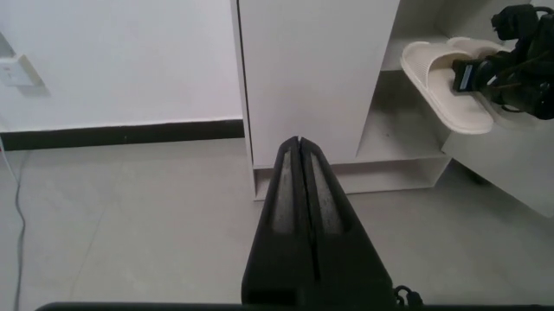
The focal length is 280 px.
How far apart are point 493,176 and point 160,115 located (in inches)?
31.48

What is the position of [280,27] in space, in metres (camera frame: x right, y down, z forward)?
(0.009, -0.187, 0.398)

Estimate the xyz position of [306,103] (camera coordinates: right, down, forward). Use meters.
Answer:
(0.057, -0.098, 0.498)

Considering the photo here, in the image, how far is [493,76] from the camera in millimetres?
350

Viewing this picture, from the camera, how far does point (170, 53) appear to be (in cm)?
65.9

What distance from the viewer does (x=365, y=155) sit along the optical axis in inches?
24.88

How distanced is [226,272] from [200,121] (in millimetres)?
414

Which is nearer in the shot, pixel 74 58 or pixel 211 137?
pixel 74 58

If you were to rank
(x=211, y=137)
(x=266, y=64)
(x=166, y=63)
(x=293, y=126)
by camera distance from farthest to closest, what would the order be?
(x=211, y=137)
(x=166, y=63)
(x=293, y=126)
(x=266, y=64)

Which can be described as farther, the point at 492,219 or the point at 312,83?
the point at 492,219

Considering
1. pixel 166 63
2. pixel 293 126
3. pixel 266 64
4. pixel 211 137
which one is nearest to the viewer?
pixel 266 64

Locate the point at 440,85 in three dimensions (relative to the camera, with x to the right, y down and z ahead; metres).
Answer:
(0.240, -0.107, 0.402)

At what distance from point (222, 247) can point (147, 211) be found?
21.5cm

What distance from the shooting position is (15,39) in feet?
1.988

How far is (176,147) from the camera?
2.672 ft

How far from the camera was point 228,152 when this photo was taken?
0.805 meters

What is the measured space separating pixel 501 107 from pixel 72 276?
2.697ft

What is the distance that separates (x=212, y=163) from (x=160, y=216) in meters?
0.191

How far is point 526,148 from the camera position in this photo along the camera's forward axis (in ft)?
1.587

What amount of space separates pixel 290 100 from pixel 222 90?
31.0 centimetres

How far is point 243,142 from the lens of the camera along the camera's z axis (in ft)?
2.719

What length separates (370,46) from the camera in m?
0.433

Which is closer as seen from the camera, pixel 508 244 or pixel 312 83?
pixel 312 83
